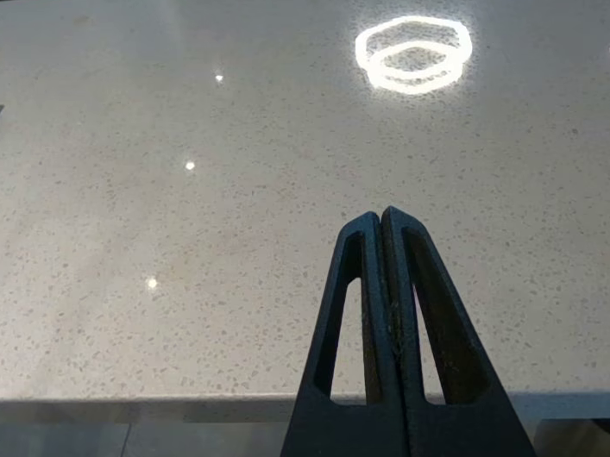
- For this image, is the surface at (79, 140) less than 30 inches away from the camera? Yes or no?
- Yes
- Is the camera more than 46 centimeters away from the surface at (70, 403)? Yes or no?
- No
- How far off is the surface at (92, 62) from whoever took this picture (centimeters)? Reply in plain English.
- The camera is separated from the surface at (92, 62) by 64.2 centimeters.
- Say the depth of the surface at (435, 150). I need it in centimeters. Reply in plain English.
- Measured from the camera, the surface at (435, 150) is 45.4 centimeters away.
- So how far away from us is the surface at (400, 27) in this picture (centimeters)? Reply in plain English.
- The surface at (400, 27) has a depth from the camera of 59.6 centimeters.
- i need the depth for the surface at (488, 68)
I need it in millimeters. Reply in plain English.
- Looking through the camera, the surface at (488, 68) is about 521 millimeters away.
